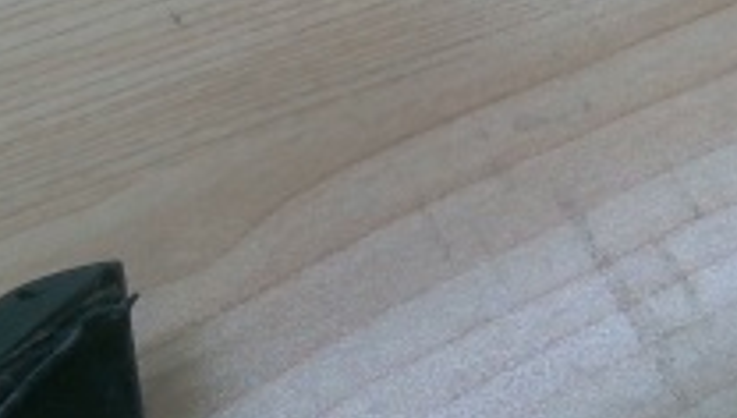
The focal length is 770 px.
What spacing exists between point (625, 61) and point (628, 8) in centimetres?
1.1

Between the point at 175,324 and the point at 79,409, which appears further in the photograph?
the point at 175,324

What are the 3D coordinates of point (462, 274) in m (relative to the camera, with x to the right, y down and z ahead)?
(0.013, 0.009, 0.105)

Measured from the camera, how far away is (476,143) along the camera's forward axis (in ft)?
0.376

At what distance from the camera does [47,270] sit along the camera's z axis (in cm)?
11.0

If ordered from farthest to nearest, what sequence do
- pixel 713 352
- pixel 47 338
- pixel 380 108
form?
1. pixel 380 108
2. pixel 713 352
3. pixel 47 338

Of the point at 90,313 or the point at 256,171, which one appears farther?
the point at 256,171

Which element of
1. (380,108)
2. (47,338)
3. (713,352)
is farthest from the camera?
(380,108)

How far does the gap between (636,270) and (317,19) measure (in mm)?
65

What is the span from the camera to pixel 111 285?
0.083 metres

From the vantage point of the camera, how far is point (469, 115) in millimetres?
117

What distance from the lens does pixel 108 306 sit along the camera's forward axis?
0.264ft

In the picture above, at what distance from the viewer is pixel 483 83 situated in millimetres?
120

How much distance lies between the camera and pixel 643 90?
0.117 m

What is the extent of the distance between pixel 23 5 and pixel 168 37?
0.026 meters

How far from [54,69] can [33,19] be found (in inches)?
0.47

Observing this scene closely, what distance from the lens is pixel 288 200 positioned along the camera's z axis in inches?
4.42

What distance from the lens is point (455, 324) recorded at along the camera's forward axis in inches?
3.99

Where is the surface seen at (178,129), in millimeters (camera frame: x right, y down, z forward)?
(-28, -12, 119)

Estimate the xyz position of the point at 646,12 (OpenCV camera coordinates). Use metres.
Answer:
(0.046, -0.032, 0.124)

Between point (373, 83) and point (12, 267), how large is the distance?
0.059m

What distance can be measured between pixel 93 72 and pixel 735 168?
100 mm
